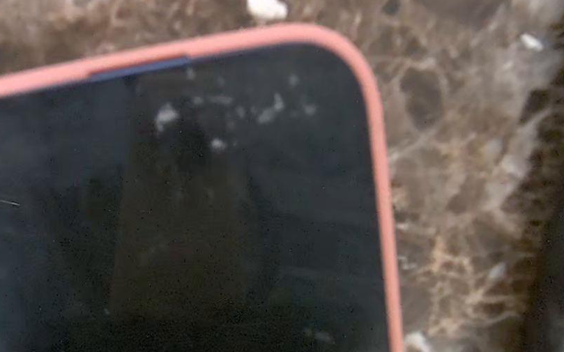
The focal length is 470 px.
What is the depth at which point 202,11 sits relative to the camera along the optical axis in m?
0.084

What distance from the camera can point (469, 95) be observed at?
3.74 inches

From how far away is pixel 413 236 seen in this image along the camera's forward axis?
3.73 inches

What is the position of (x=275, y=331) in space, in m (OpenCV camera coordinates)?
(-0.001, 0.026, 0.081)

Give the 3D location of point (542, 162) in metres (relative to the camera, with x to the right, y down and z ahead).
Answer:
(0.049, -0.001, 0.099)

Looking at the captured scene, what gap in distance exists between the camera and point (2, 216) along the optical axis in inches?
2.80

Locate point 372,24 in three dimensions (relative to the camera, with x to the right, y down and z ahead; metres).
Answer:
(0.015, -0.025, 0.090)

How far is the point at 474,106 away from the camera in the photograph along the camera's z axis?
3.75 inches

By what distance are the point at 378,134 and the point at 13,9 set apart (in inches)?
2.55

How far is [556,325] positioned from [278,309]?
52mm

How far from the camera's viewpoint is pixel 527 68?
0.317 ft

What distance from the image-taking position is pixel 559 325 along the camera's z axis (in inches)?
3.55

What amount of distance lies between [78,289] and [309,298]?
0.131ft

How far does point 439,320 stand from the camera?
0.319 ft

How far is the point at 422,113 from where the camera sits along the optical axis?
93mm

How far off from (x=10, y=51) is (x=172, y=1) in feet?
0.095
